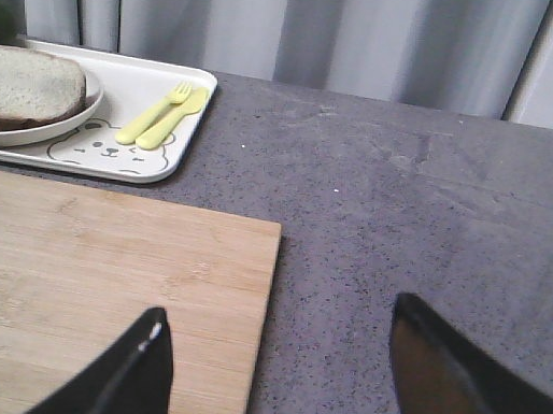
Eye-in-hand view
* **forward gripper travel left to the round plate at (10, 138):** 15 inches.
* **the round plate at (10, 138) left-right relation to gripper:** Left.
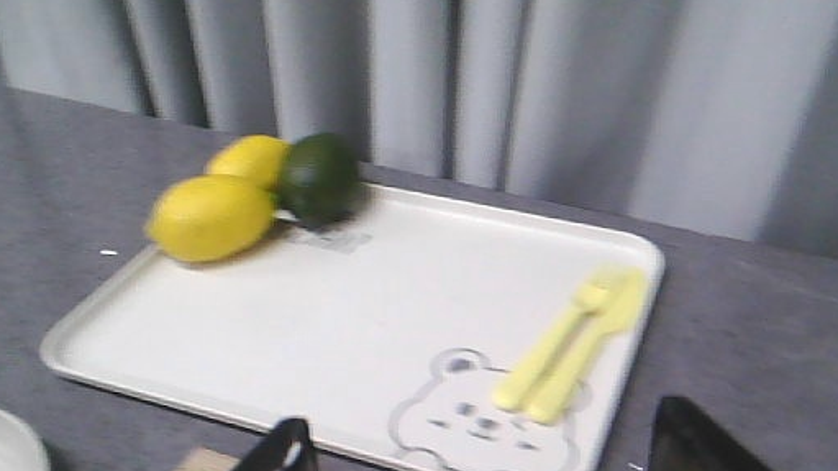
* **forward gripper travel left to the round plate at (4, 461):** 11 inches.
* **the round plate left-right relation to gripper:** Left.
